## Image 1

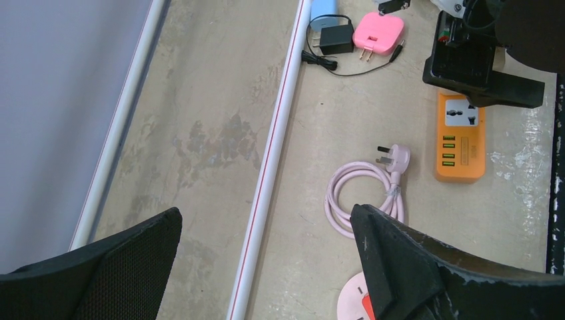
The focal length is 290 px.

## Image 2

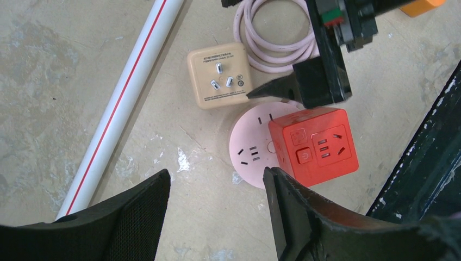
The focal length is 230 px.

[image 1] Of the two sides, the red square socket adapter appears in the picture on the right.
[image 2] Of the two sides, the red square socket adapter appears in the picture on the right.
